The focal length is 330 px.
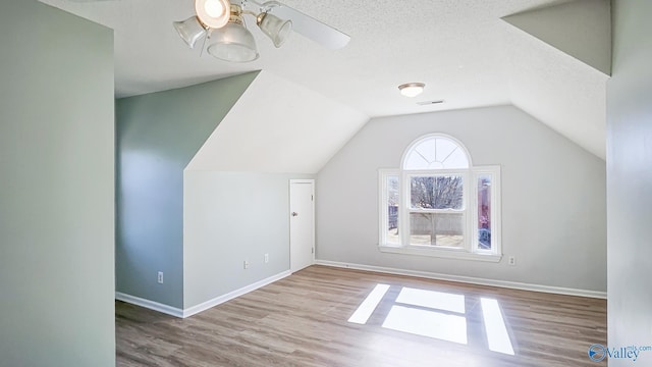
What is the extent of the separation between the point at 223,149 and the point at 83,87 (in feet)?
5.52

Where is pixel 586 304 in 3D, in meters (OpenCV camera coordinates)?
(3.04, 1.41, 3.80)

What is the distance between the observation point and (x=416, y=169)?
5.10 meters

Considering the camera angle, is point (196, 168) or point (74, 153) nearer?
point (74, 153)

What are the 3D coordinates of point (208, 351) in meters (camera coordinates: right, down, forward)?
(-1.02, 1.45, 2.81)

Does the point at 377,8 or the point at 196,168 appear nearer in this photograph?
the point at 377,8

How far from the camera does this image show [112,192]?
7.24ft

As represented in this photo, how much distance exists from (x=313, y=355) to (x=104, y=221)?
6.24ft

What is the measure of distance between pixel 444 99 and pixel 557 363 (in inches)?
116

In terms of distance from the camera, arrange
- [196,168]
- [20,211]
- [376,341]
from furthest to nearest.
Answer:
[196,168], [376,341], [20,211]

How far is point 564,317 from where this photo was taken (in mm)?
3420

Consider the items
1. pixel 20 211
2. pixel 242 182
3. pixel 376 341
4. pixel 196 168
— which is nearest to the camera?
pixel 20 211

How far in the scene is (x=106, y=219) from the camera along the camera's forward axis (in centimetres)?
216

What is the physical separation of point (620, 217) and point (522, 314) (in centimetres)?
232

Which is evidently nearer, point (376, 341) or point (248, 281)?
point (376, 341)

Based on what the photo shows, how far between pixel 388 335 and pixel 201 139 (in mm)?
2705

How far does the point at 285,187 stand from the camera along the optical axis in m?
5.16

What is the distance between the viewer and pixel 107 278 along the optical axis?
2.16m

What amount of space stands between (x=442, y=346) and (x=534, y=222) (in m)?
2.45

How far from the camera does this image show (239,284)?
13.9 ft

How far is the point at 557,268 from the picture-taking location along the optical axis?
4.21m

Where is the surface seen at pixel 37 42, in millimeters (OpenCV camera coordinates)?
(-1631, -797, 1836)

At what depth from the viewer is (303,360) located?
2.66 meters
